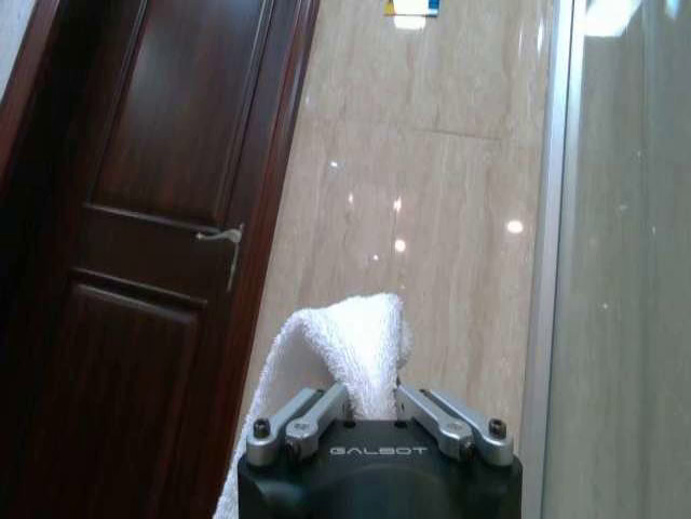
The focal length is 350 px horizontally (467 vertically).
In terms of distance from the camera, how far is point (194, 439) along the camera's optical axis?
2.570ft

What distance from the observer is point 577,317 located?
0.561 metres

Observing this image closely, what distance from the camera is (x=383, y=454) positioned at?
120 millimetres

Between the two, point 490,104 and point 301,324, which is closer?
point 301,324

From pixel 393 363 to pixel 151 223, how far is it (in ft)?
3.007

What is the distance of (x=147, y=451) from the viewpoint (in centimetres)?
79.9

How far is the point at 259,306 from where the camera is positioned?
0.695 metres

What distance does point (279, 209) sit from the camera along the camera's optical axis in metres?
0.729

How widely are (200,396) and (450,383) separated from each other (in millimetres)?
558

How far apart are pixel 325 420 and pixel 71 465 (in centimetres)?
99.6

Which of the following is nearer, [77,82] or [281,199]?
[281,199]

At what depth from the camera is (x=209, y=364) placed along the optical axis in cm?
80.9

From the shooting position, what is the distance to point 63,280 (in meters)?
0.927

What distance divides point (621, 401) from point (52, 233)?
1.344m

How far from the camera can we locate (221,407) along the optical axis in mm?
663

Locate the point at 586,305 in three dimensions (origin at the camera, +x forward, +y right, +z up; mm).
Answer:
(575, 392, -49)

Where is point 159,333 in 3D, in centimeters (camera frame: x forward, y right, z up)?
(84.8, -46.6, -12.4)

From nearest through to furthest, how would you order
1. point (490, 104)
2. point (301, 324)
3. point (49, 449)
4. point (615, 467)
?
point (301, 324)
point (615, 467)
point (490, 104)
point (49, 449)

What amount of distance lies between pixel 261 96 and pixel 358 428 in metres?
0.909

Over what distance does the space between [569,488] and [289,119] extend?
0.713m

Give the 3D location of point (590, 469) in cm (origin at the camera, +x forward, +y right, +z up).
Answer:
(52.7, 36.5, -23.2)

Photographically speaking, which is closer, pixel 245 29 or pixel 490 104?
pixel 490 104

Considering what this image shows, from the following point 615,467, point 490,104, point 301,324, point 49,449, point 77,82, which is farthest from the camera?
point 77,82
